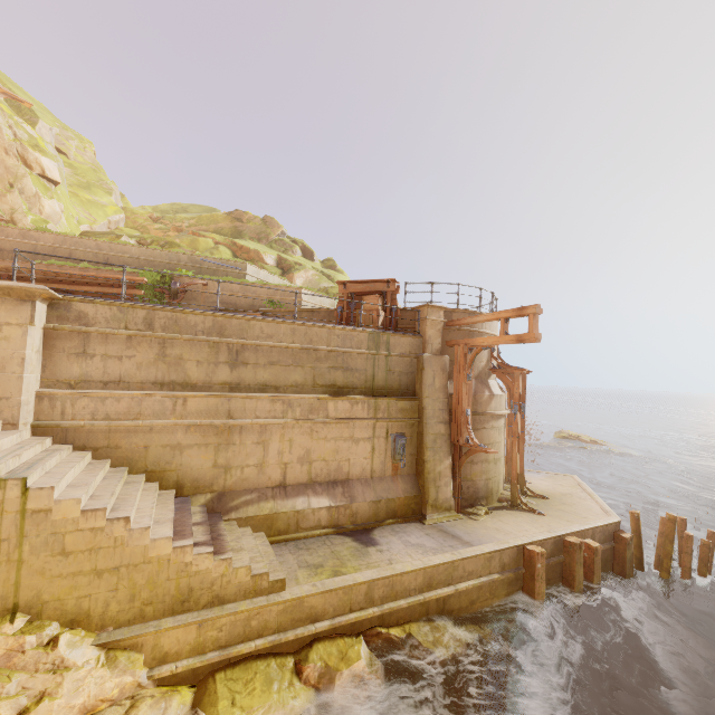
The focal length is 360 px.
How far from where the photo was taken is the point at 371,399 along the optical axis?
11188mm

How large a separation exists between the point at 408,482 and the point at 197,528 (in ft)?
21.2

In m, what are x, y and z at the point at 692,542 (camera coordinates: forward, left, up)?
(11.44, -10.70, -5.92)

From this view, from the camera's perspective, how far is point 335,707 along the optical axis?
6641mm

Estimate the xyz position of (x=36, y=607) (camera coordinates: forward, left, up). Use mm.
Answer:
(5543, 4980, -3871)

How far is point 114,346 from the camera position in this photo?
8.43 metres

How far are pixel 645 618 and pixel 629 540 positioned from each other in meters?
2.12

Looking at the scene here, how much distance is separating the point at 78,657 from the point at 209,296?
13.1 m

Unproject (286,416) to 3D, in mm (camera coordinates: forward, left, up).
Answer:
(10008, 1986, -1642)

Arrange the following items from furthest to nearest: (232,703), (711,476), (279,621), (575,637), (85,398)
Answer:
1. (711,476)
2. (575,637)
3. (85,398)
4. (279,621)
5. (232,703)

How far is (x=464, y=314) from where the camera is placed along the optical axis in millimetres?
13094

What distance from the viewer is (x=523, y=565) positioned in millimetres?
9945

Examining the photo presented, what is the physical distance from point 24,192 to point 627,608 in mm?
30291

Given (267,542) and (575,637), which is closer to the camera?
(267,542)

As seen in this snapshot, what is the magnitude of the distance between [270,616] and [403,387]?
722cm

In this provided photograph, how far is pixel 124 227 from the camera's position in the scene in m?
26.4

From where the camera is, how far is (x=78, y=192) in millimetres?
23281

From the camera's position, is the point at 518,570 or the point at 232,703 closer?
the point at 232,703

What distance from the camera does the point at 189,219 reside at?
1111 inches

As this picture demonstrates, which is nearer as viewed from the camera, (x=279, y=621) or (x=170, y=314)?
(x=279, y=621)

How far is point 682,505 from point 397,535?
22.0 meters

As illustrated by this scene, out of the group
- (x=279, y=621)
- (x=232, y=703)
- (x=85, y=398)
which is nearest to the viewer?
(x=232, y=703)

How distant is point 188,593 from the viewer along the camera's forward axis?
21.2ft
